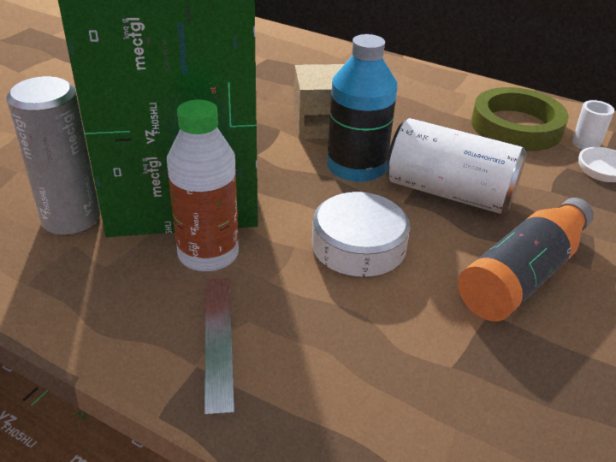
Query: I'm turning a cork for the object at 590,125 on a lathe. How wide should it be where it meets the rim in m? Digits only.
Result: 0.026
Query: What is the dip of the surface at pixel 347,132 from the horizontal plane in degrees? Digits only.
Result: 90
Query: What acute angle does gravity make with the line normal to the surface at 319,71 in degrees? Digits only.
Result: 0
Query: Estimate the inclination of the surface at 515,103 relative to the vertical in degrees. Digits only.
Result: 0
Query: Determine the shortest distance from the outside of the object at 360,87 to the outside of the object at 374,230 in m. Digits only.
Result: 0.063
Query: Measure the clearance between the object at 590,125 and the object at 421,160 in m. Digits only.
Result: 0.129
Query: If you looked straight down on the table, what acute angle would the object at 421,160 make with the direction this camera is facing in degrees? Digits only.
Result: 66
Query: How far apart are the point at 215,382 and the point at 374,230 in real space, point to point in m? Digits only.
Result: 0.189
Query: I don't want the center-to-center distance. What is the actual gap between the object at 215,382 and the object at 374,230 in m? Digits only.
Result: 0.080
